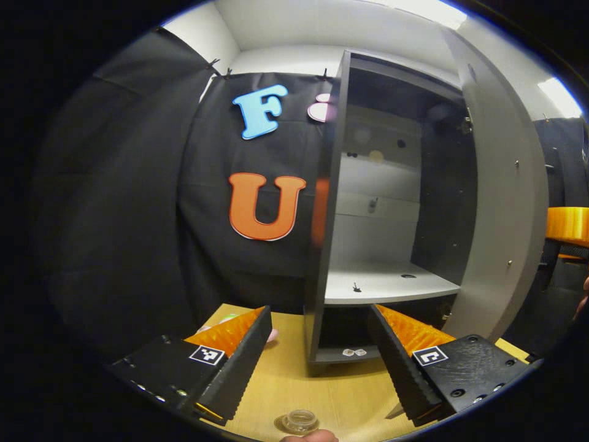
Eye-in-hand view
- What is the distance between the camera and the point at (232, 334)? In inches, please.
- 3.8 inches
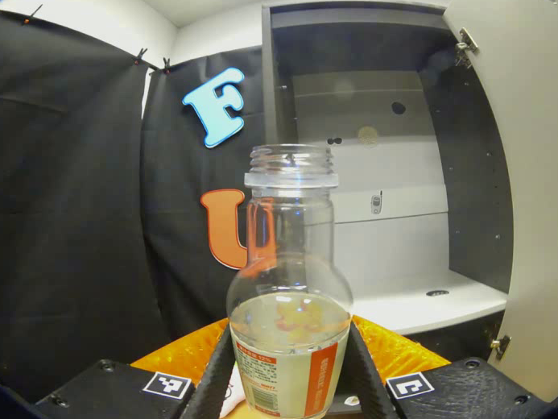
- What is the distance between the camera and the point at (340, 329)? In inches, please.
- 3.8 inches
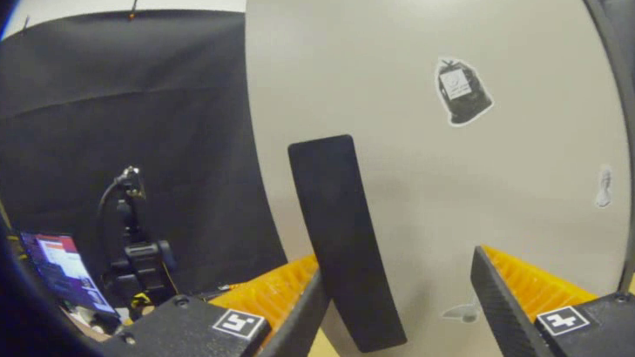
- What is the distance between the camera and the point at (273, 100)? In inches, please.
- 6.1 inches
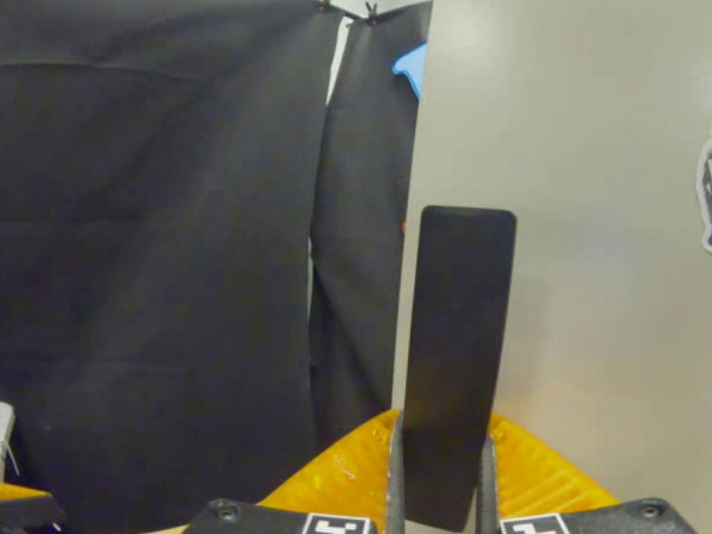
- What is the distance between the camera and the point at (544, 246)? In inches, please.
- 5.6 inches
